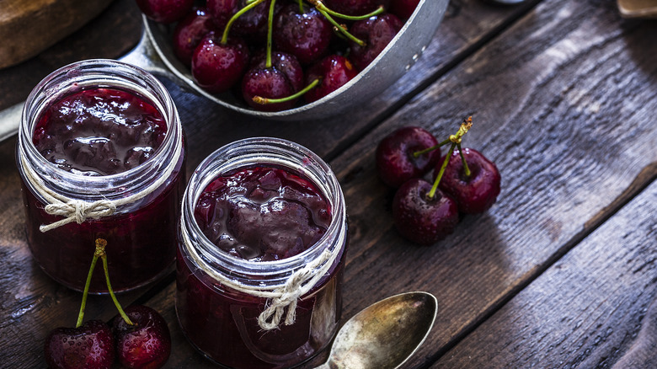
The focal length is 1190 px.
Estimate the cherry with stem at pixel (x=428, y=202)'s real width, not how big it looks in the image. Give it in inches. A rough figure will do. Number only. 1
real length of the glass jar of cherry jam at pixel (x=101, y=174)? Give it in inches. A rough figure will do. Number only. 3
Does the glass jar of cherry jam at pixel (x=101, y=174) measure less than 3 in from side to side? Yep
